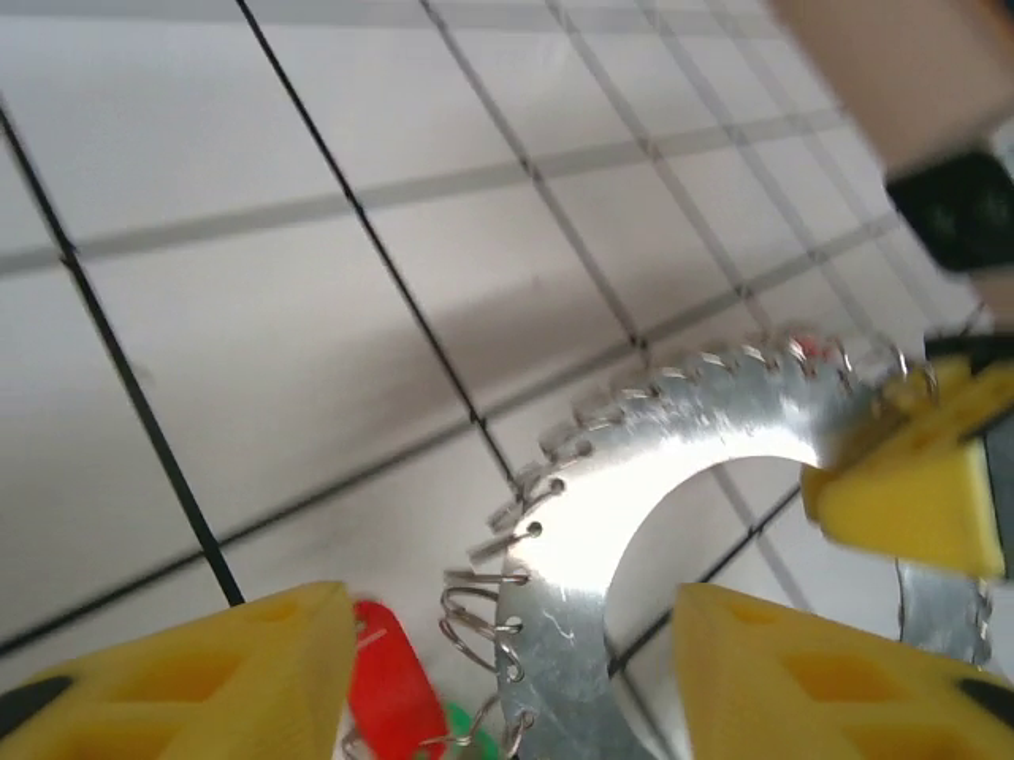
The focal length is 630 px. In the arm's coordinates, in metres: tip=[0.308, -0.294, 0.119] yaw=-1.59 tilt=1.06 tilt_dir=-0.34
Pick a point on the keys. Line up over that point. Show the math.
Keys: at (388, 697)
Where the gripper would land: (326, 669)
Offset right in the image: about 0.017 m
Offset up in the image: about -0.008 m
Image right, in the arm's axes = (cos(yaw), sin(yaw)) = (cos(-1.59), sin(-1.59)) = (-0.019, -1.000)
Image up, in the arm's axes = (-sin(yaw), cos(yaw)) = (1.000, -0.019)
Move = offset right * image right + offset up * image up = 0.017 * (-0.019, -1.000) + (-0.008) * (1.000, -0.019) = (-0.008, -0.017) m
Target = tip + move = (0.308, -0.294) + (-0.008, -0.017) = (0.300, -0.311) m
Distance to move = sqrt((-0.008)^2 + (-0.017)^2) = 0.019 m
Lined up before the move (within 0.02 m)? 0.019 < 0.02, so yes
